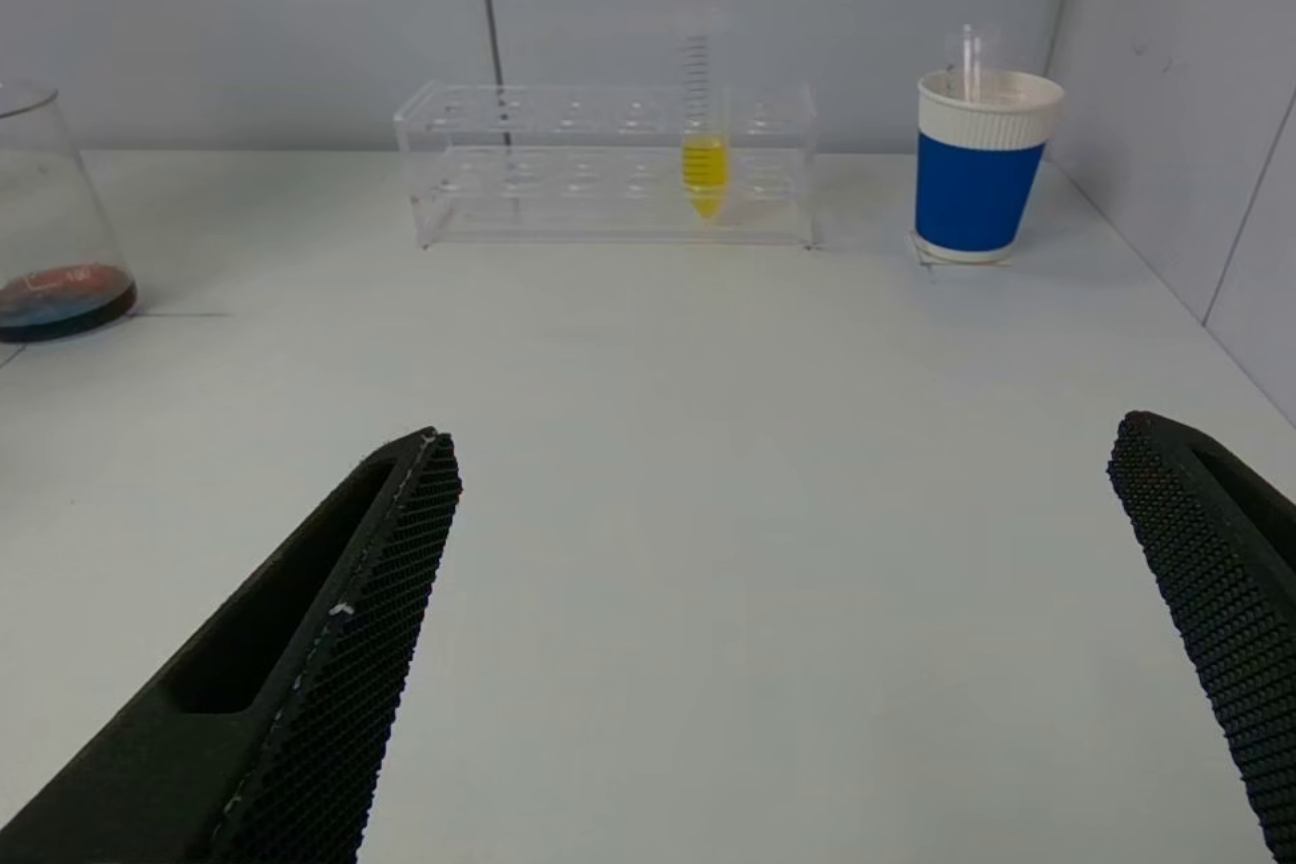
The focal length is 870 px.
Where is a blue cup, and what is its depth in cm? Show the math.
Position in the image: (981, 136)
Edge pixels: (985, 261), (991, 72)
Size in pixels = √((991 − 985)² + (261 − 72)²) = 189 px
Physical size ≈ 10.6 cm
Depth = focal length × physical size / size in pixels = 870 × 10.6 / 189 = 48.8 cm
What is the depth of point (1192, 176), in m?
0.460
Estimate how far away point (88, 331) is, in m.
0.435
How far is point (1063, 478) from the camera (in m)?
0.348
